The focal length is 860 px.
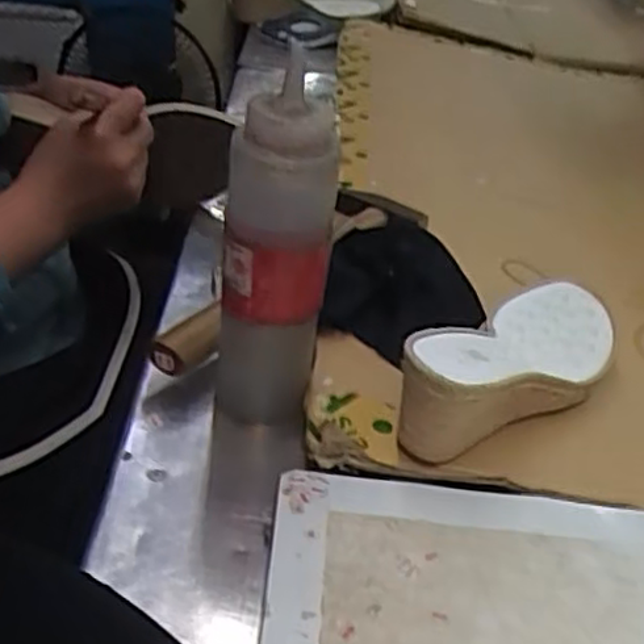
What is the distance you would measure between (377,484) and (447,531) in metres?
0.047

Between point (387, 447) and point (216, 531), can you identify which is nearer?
point (216, 531)

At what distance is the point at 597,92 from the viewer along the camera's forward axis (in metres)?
1.208

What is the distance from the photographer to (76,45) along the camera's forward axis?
1.291 meters

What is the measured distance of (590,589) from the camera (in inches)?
16.74

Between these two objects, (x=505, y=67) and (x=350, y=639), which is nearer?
(x=350, y=639)

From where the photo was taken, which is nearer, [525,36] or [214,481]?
[214,481]

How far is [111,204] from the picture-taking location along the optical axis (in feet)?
2.102

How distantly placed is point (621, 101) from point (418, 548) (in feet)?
3.021

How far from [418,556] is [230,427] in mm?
151

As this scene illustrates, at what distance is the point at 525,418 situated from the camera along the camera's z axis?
0.536 metres

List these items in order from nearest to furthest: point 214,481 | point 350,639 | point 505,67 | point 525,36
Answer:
point 350,639
point 214,481
point 505,67
point 525,36

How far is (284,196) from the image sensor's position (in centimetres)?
44.0

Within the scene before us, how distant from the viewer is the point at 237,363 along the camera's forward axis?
55.0 cm

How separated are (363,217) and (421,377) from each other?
11.69 inches

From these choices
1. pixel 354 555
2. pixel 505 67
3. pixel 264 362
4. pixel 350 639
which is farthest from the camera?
pixel 505 67

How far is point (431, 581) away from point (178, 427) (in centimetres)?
18.6

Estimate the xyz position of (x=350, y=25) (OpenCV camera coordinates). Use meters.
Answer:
(0.040, -0.415, 1.228)

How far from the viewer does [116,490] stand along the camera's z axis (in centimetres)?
46.9

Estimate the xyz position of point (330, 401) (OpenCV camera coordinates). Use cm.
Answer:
(0.5, 4.8, 52.3)

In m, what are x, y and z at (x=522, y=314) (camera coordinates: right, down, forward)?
(0.140, -0.005, 0.604)

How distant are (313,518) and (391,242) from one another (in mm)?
257

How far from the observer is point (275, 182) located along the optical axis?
43.7cm
